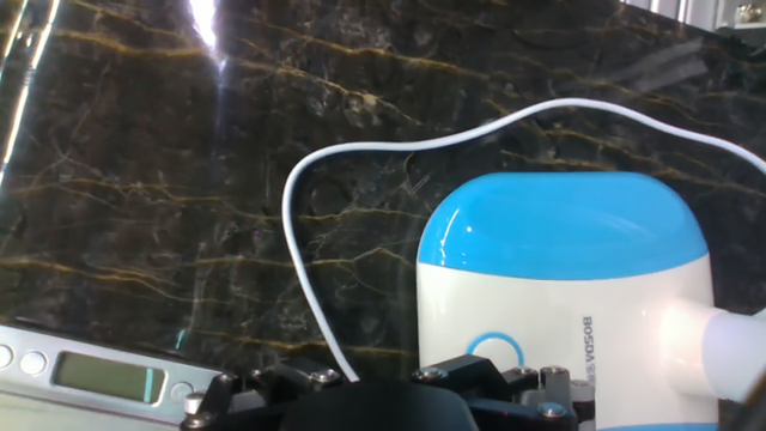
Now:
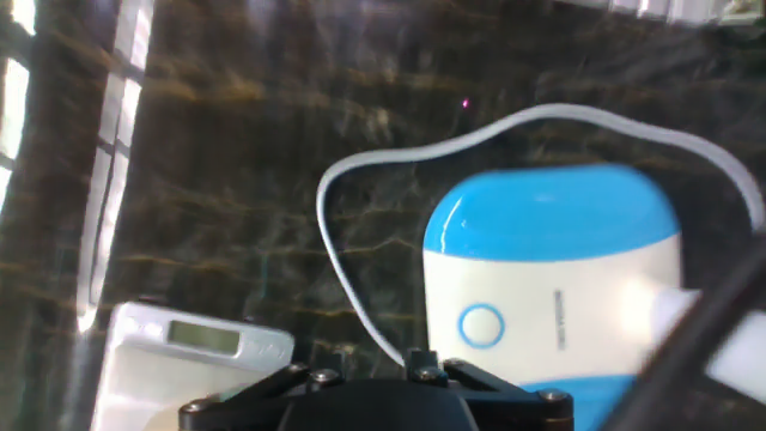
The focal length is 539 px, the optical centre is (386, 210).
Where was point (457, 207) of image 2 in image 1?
[460, 211]
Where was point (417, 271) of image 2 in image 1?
[407, 290]
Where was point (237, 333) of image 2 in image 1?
[159, 371]
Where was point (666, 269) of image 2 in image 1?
[703, 294]
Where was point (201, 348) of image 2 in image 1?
[104, 393]
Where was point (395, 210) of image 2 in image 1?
[380, 213]
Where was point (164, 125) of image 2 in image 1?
[81, 83]
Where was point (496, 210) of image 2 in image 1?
[508, 214]
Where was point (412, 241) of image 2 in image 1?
[401, 252]
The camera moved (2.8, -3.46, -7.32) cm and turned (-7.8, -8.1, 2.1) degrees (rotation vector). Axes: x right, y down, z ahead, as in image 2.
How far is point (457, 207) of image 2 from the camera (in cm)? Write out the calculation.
Same point in image 1: (460, 211)
Lens distortion: small
Corrected for the turn = (460, 211) rotated by (7.8, 8.1, -2.1) degrees = (540, 132)
Shift in x = 540 - 457 = 83 px
Pixels from centre = 540 - 386 = 154 px
Depth = (focal length * move right - pixels from centre * move ahead) / shift = (539 * 2.8 - 154 * (-7.32)) / 83 = (1509.2 - (-1127.28)) / 83 = 2636.48 / 83 = 31.8 cm
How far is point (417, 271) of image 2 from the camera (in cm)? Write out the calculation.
Same point in image 1: (407, 290)
Lens distortion: small
Corrected for the turn = (407, 290) rotated by (7.8, 8.1, -2.1) degrees = (485, 214)
Shift in x = 485 - 417 = 68 px
Pixels from centre = 485 - 386 = 99 px
Depth = (focal length * move right - pixels from centre * move ahead) / shift = (539 * 2.8 - 99 * (-7.32)) / 68 = (1509.2 - (-724.68)) / 68 = 2233.88 / 68 = 32.9 cm
